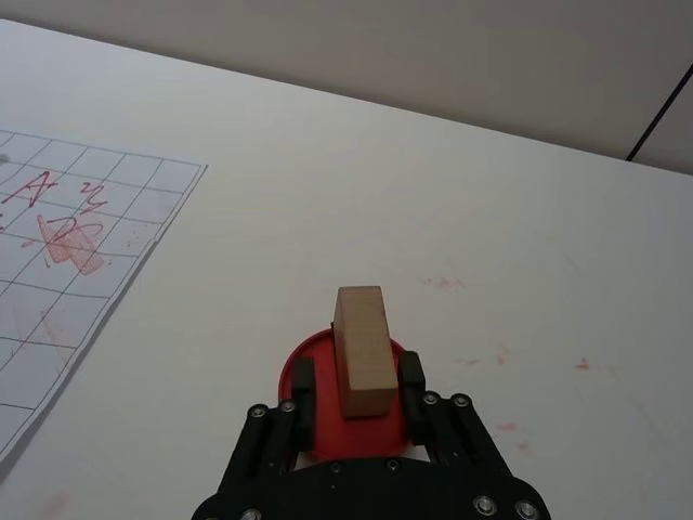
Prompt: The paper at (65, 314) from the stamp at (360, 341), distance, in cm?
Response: My estimate is 15.2 cm.

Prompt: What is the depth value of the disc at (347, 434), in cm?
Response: Approximately 16.4 cm.

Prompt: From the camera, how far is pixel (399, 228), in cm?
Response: That's 27.6 cm.

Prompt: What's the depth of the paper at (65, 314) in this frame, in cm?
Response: 21.1 cm, roughly.

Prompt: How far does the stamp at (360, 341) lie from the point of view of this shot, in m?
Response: It's roughly 0.165 m from the lens.

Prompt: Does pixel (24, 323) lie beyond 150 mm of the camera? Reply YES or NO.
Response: YES.

